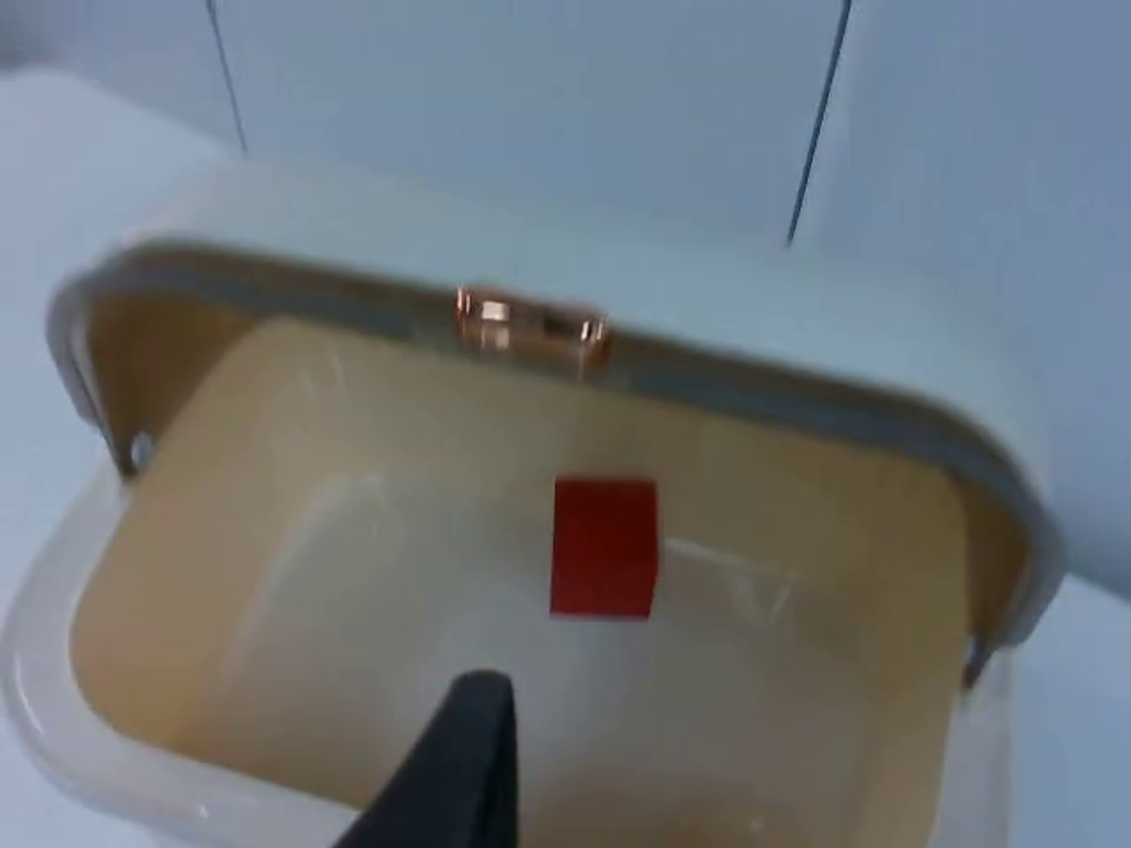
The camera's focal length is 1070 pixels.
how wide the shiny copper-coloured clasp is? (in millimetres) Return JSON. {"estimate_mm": 16}
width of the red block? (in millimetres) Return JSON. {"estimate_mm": 51}
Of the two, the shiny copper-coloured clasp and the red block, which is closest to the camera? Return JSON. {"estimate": "shiny copper-coloured clasp"}
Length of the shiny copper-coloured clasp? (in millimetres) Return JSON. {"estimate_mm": 45}
